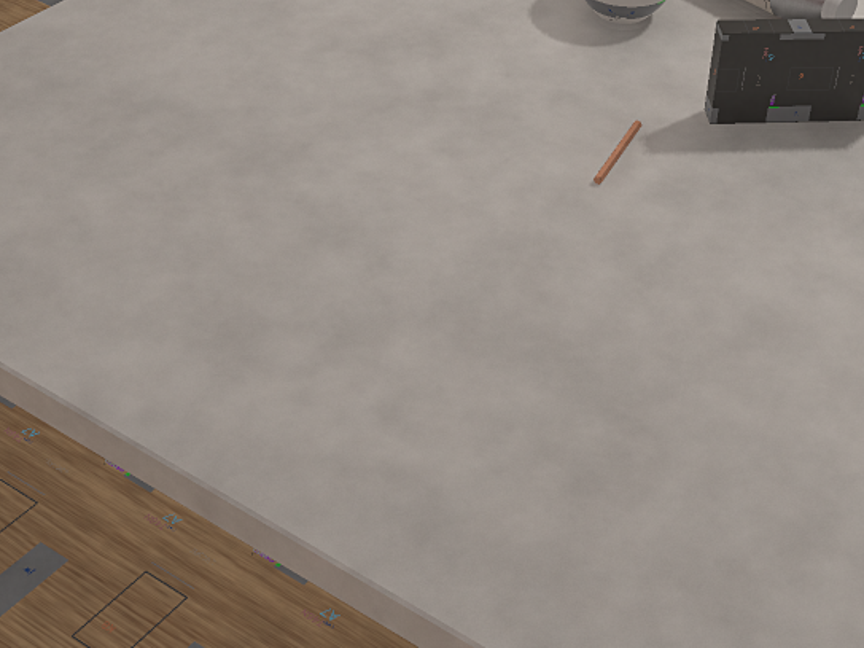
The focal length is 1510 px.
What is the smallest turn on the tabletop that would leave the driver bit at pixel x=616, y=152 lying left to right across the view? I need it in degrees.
63 degrees
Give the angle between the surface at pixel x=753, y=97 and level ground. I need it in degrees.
90 degrees
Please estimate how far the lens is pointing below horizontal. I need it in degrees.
41 degrees
